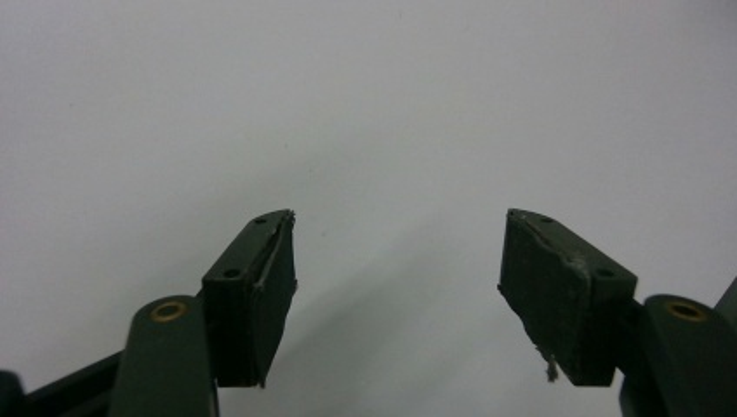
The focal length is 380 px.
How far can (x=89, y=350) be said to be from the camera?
0.513 feet

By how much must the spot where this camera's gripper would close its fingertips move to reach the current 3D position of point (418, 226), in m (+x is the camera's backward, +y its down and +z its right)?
(-0.087, 0.002, 0.017)

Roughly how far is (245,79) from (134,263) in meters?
0.11

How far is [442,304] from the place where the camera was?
189 millimetres

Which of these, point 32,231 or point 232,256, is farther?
point 32,231

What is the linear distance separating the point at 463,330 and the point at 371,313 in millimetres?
47

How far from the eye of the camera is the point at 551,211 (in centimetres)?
22.0

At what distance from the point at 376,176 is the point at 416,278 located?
0.06 m

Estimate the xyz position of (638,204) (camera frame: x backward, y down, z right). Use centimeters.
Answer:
(-23.2, -0.3, 16.8)

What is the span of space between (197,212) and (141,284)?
0.04m

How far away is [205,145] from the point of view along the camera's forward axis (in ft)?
0.62

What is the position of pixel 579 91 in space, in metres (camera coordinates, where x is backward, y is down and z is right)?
(-0.251, -0.079, 0.141)

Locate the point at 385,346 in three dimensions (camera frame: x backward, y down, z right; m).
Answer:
(-0.178, 0.065, 0.008)

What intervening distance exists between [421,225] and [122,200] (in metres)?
0.15

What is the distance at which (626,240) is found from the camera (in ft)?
0.73

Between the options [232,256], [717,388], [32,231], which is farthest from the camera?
[32,231]

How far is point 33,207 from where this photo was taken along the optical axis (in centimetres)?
16.7

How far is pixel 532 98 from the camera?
0.24m

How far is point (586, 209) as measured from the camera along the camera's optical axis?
0.736 ft

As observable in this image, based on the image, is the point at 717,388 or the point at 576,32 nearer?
the point at 717,388

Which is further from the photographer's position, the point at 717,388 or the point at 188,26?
the point at 188,26

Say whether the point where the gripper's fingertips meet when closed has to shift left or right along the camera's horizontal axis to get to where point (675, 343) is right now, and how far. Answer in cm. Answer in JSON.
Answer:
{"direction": "right", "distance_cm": 4.0}

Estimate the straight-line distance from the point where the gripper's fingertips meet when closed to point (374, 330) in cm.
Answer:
8.5

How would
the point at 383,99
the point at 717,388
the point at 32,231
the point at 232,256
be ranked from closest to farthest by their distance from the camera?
the point at 717,388
the point at 232,256
the point at 32,231
the point at 383,99

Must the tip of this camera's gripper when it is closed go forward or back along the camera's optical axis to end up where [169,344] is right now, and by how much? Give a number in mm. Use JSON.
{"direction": "back", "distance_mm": 52}

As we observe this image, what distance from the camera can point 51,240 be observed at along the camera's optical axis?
0.539ft

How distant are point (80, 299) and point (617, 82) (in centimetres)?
33.8
